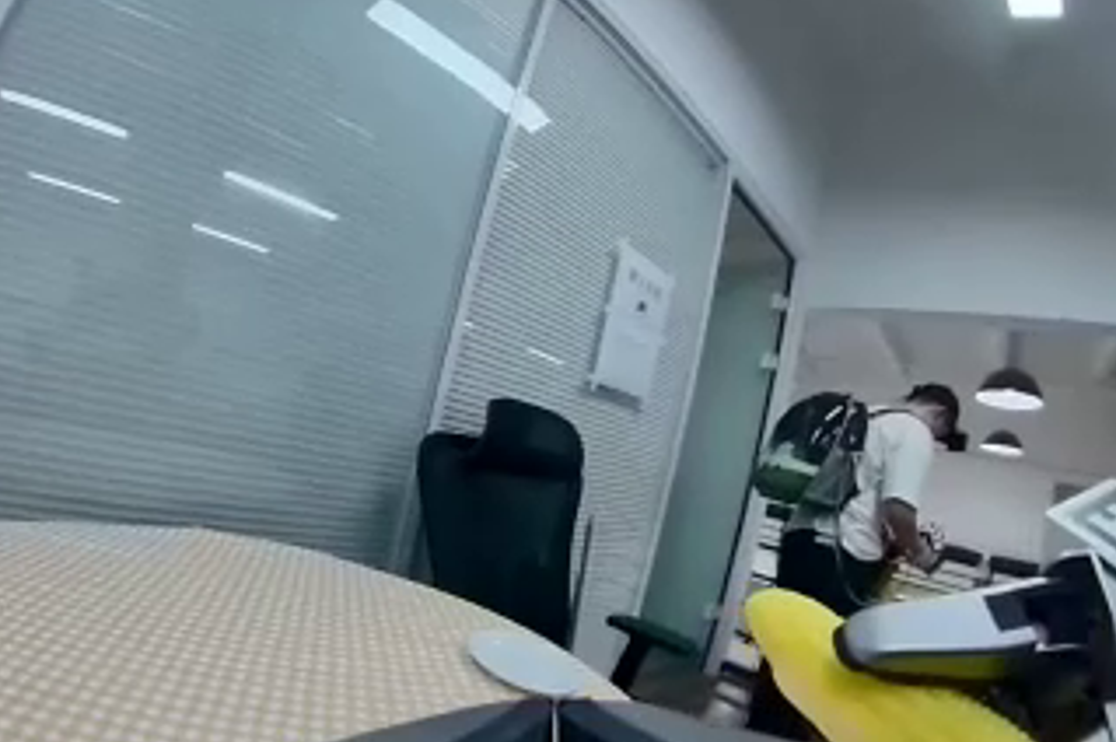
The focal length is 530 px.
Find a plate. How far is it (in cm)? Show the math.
Position in the image: (537, 666)
Endpoints: (471, 649), (597, 680)
Size in the image = sqrt((597 - 471)^2 + (680 - 649)^2) = 130 px
Real size ≈ 16.4 cm
Distance from the camera = focal length * real size / size in the image = 530 * 16.4 / 130 = 66.9 cm
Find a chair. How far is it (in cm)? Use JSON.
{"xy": [512, 498], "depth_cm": 127.8}
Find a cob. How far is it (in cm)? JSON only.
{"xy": [900, 691], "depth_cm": 17.0}
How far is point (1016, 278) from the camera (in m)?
1.962
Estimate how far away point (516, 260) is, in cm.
136.3
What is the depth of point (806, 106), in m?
2.517
